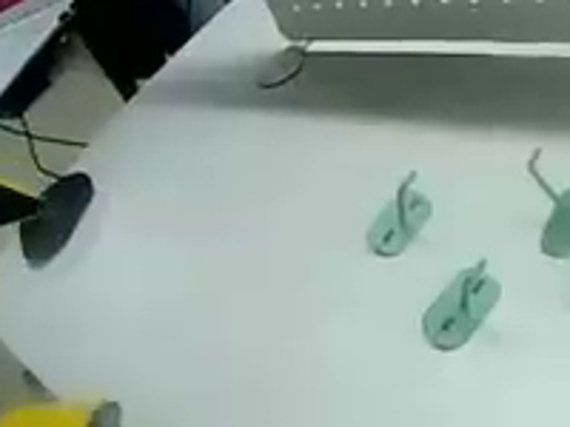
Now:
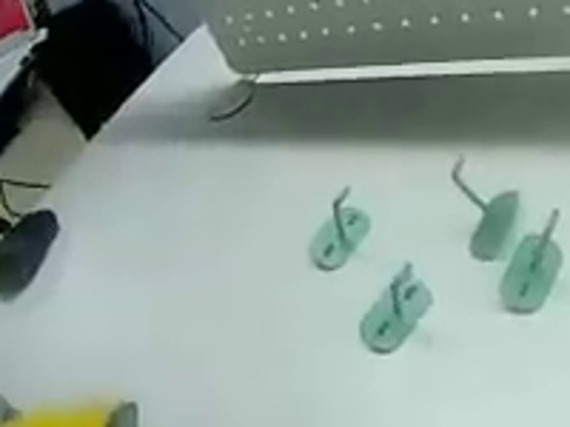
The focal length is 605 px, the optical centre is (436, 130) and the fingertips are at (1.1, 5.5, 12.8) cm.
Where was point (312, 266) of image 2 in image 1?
[368, 251]
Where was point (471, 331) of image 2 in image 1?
[539, 330]
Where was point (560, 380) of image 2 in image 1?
out of view
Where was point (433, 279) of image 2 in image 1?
[502, 274]
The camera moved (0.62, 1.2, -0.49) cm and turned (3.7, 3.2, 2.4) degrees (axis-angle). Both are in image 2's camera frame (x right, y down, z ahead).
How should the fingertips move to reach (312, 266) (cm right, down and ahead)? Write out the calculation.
Same point in image 1: (368, 251)
Lens distortion: too large to triangulate
Estimated depth ≈ 36.7 cm
Right of the camera ≈ -7.8 cm
Down from the camera ≈ 8.5 cm
Offset = (right, down, depth) - fingertips = (-7.8, 8.5, 36.7) - (1.1, 5.5, 12.8) = (-8.9, 3.0, 23.9) cm
Between the fingers? no
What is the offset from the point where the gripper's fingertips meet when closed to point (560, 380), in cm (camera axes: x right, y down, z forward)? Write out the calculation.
Same point in image 1: out of view, so can't triangulate
Estimated depth ≈ 25.8 cm
Right of the camera ≈ 5.7 cm
Down from the camera ≈ 11.5 cm
Offset = (right, down, depth) - fingertips = (5.7, 11.5, 25.8) - (1.1, 5.5, 12.8) = (4.6, 6.0, 13.0) cm
Between the fingers? no
